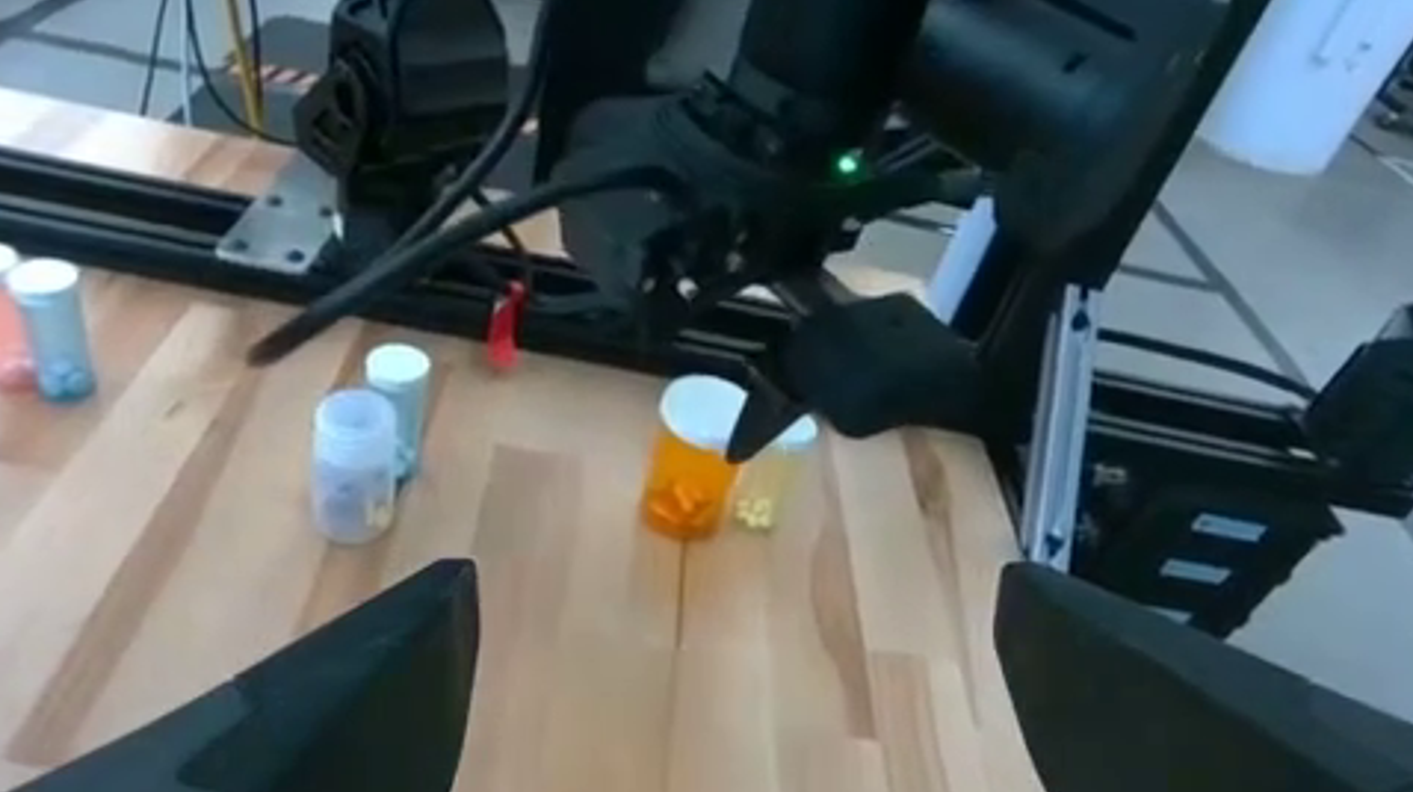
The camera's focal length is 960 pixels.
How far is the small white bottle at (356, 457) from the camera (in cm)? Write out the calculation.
Real size ≈ 6.5 cm
Endpoints: (356, 391), (356, 542)
Apparent size = 542 - 391 = 151 px
Depth = focal length · real size / apparent size = 960 · 6.5 / 151 = 41.3 cm
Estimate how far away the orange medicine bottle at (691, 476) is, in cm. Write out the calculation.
Real size ≈ 7.5 cm
Endpoints: (679, 539), (710, 379)
Apparent size = √((710 - 679)² + (539 - 379)²) = 163 px
Depth = focal length · real size / apparent size = 960 · 7.5 / 163 = 44.2 cm
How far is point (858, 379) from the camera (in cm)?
30.2
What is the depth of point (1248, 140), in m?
3.748
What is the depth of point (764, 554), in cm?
45.1
